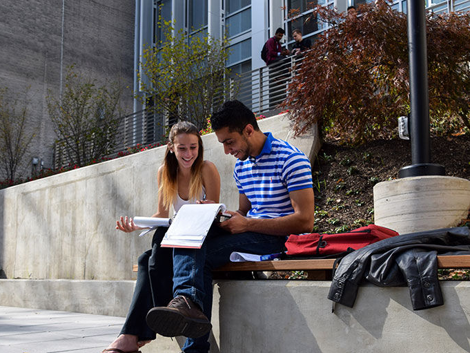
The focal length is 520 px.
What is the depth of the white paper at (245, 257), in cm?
275.6
